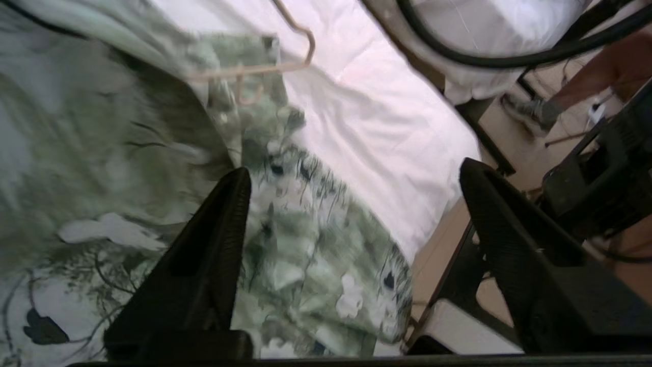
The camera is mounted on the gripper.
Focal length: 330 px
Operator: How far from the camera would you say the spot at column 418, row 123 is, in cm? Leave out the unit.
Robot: 50.0
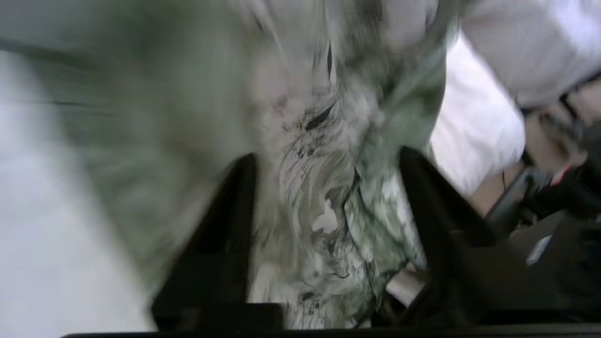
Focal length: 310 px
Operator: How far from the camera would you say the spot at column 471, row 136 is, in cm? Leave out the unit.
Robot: 54.4
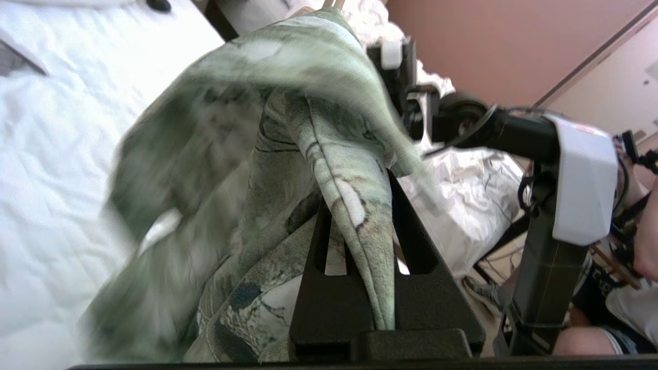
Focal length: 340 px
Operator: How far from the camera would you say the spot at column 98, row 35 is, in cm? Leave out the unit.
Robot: 71.9
